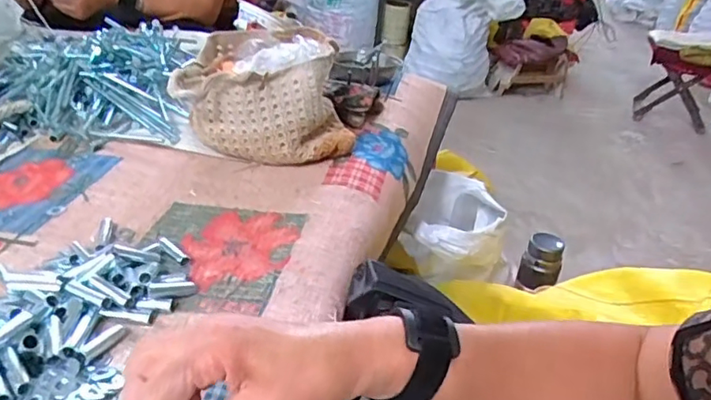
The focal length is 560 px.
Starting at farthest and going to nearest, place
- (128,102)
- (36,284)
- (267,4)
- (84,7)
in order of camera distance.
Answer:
(267,4) > (84,7) > (128,102) > (36,284)

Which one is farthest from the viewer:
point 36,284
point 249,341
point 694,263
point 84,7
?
point 694,263

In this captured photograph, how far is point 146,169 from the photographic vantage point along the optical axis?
69.3cm

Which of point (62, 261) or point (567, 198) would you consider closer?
point (62, 261)

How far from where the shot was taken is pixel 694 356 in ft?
1.00

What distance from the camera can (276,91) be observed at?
0.66m

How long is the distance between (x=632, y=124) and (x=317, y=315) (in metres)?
2.43

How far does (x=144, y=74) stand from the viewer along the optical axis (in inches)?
32.75

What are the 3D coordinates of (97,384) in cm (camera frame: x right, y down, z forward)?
(-18.3, 13.1, 40.0)

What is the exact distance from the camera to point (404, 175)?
2.533ft

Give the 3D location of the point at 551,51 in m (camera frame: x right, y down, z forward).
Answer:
(0.889, -0.673, 2.569)

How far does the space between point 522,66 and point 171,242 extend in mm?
2287

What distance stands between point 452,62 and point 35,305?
218.8cm

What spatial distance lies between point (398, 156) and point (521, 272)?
0.53m

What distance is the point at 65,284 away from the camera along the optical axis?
476mm

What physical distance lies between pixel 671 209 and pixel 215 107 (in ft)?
5.33

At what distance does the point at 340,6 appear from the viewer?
230.8cm

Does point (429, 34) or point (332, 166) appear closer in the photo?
point (332, 166)

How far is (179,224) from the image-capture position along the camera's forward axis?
592 millimetres

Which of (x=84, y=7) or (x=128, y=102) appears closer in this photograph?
(x=128, y=102)

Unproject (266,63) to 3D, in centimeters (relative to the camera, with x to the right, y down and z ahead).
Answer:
(-10.6, -16.3, 67.4)

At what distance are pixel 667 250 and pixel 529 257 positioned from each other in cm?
69.5

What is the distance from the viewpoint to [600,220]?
1682mm
